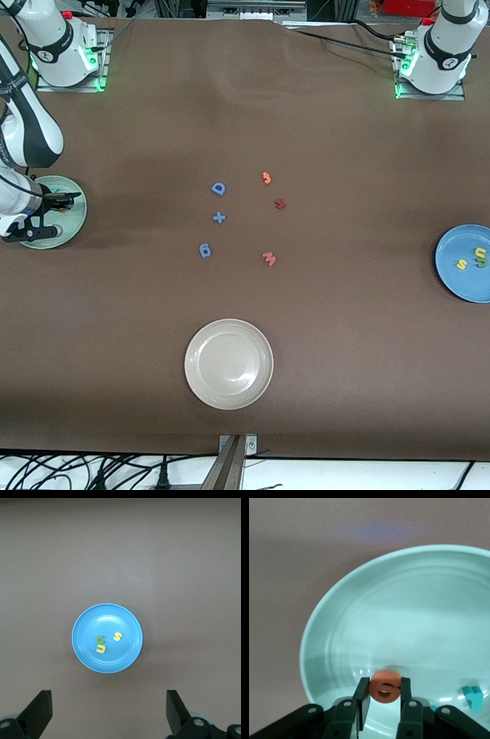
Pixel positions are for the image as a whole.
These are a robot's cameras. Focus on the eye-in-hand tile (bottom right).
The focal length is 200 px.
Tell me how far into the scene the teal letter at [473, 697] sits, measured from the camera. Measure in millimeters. 168 mm.
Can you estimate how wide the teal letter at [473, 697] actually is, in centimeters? 1.5 cm.
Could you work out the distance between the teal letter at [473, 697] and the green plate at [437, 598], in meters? 0.095 m.
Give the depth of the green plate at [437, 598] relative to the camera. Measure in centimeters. 14.0 cm.
